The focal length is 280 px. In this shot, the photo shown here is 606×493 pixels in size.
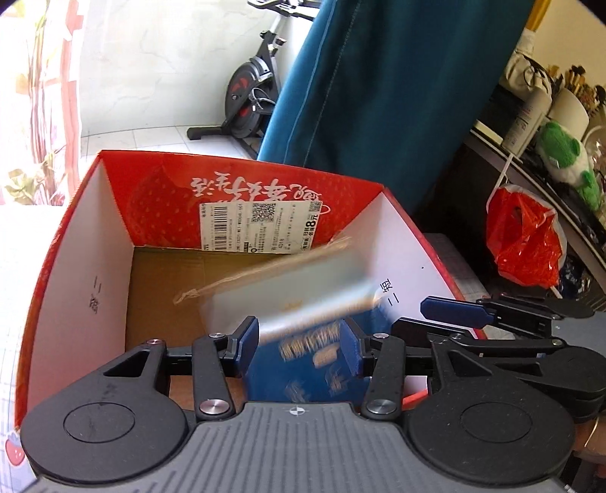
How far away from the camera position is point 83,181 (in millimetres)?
165

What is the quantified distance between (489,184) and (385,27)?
397 millimetres

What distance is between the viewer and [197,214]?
27.1 centimetres

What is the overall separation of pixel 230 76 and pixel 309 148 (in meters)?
1.647

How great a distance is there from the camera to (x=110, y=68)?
3.590ft

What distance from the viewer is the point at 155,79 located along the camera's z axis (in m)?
1.323

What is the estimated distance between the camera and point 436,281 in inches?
9.44

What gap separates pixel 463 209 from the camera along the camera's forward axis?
612 mm

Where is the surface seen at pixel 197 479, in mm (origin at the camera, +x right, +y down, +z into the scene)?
(-18, 40, 37)

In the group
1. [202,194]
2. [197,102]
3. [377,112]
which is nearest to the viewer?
[202,194]

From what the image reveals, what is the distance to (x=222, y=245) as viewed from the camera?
1.014 feet

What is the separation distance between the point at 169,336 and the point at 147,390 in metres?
0.189

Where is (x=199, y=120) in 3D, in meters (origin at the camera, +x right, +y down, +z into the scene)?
(-0.674, -0.924, 1.696)

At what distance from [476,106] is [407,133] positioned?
0.124 m

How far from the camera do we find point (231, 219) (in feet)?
0.943

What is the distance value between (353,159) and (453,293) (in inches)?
10.20

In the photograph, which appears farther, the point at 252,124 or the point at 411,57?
the point at 252,124

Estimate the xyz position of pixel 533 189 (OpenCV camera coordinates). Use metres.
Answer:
(0.394, -0.112, 0.344)

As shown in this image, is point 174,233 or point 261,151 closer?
point 174,233

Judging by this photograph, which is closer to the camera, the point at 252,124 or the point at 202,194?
the point at 202,194

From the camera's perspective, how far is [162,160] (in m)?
0.221

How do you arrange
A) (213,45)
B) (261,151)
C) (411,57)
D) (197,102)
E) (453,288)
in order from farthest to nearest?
(197,102) → (213,45) → (261,151) → (411,57) → (453,288)

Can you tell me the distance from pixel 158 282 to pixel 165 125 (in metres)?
1.756
